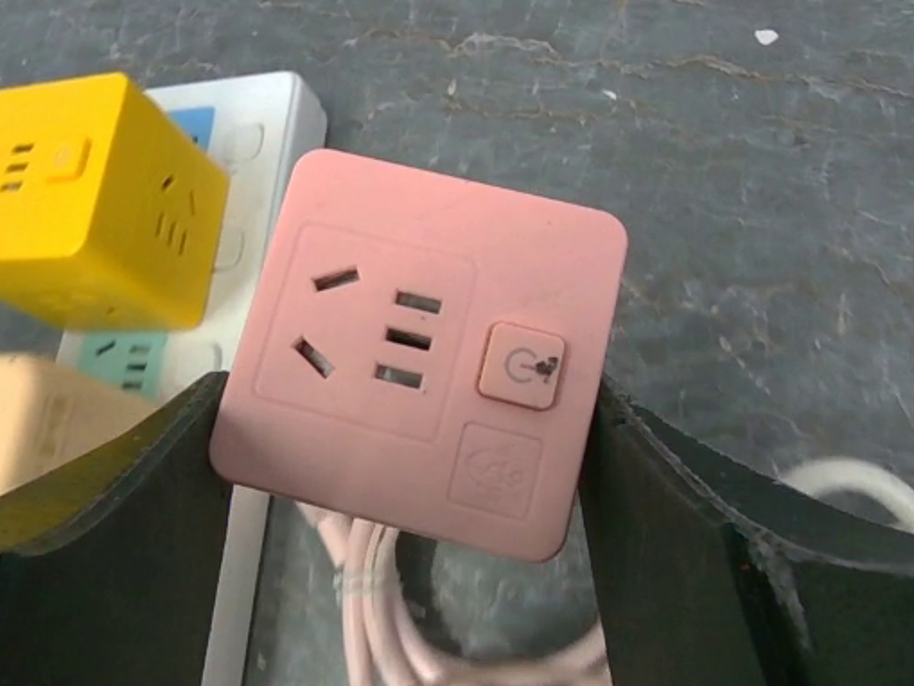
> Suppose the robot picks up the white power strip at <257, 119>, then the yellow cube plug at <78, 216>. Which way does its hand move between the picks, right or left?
left
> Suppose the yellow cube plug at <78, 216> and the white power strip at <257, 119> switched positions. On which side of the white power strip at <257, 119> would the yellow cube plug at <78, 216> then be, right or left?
right
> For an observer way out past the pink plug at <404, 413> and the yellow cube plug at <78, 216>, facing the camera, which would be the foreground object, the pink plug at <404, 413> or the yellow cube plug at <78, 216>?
the yellow cube plug
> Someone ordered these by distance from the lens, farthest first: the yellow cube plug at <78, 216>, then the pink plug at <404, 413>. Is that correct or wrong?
correct
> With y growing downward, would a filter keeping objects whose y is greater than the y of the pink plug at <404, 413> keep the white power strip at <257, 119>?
no
